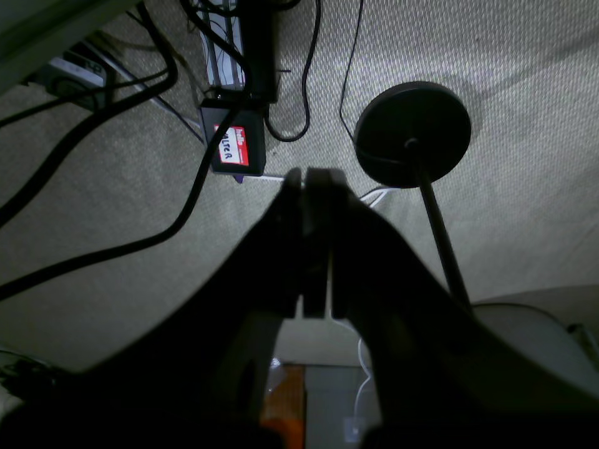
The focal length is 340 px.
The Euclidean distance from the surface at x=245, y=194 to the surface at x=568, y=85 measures 63.2 cm.
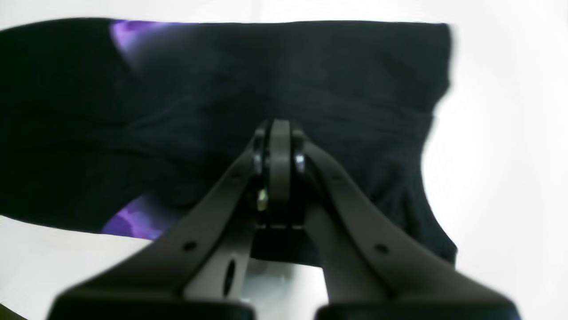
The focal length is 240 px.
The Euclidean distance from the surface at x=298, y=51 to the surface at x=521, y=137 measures 18.5 cm.
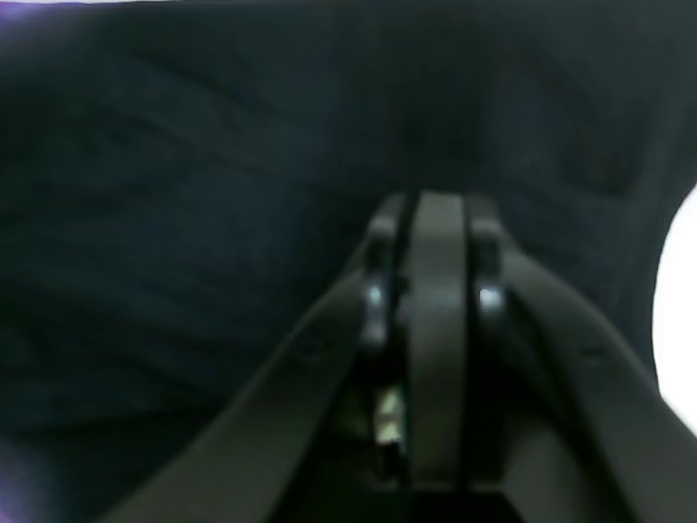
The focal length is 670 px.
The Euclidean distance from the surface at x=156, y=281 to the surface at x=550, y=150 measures 12.6 cm.
